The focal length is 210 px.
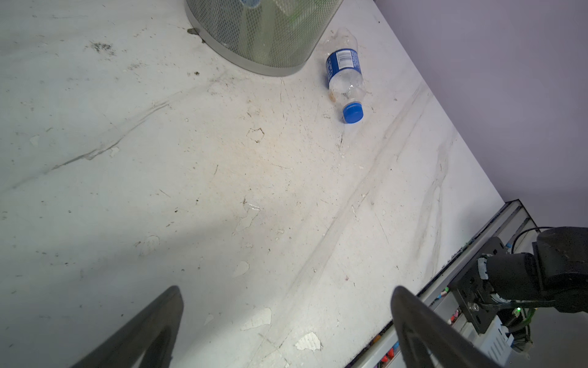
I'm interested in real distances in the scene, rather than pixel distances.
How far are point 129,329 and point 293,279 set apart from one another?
0.572 feet

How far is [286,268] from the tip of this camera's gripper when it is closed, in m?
0.14

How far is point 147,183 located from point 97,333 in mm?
114

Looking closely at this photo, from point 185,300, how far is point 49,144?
176 mm

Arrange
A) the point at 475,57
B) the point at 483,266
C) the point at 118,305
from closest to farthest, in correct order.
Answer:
the point at 118,305 < the point at 483,266 < the point at 475,57

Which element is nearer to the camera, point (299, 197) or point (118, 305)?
point (118, 305)

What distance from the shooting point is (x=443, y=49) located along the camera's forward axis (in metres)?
0.59

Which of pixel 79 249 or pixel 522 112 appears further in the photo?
pixel 522 112

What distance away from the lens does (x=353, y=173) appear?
322mm

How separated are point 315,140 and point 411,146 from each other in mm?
235

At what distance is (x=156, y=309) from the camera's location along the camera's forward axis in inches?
3.03

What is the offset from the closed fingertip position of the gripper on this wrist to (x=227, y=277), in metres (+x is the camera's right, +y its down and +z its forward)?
(-0.058, 0.036, 0.105)

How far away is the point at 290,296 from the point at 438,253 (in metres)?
0.27

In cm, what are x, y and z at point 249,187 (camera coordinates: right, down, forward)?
(-4.6, 0.7, 24.3)

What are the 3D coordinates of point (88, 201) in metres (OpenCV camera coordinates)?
(-0.173, 0.017, 0.178)

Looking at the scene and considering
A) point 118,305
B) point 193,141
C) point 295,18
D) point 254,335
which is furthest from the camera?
point 295,18

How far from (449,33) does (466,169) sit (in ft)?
1.20

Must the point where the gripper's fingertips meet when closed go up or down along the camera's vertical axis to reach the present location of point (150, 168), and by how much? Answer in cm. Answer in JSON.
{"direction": "up", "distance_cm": 6.2}

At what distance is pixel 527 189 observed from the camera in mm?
511

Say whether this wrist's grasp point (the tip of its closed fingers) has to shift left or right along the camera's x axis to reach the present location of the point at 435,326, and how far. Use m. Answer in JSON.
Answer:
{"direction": "right", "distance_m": 0.051}

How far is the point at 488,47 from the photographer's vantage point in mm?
513

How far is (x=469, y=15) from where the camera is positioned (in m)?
0.53

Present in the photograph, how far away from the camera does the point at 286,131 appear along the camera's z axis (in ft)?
0.98

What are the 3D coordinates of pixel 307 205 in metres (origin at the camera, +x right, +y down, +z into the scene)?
(0.025, 0.029, 0.267)

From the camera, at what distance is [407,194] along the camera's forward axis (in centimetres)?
35.7

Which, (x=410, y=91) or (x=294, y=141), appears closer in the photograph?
(x=294, y=141)

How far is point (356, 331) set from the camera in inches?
9.07
